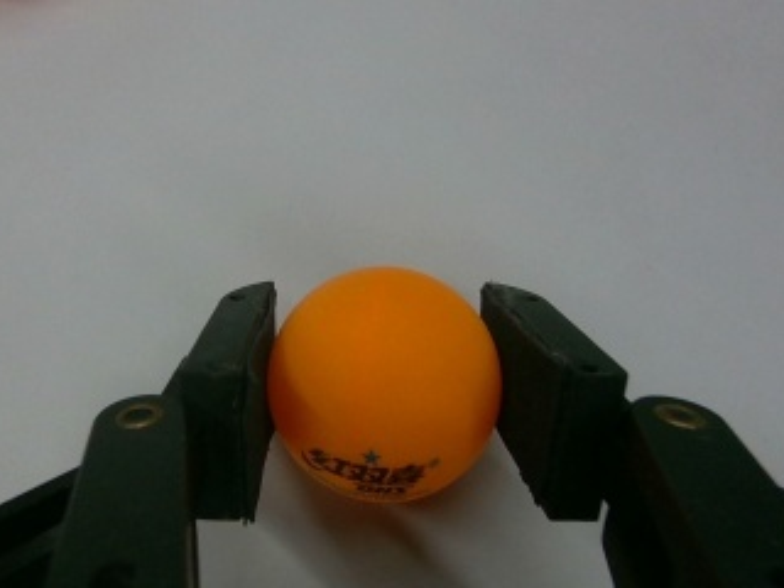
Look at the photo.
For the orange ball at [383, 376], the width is 3.4 cm.
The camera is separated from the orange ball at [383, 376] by 6.8 cm.
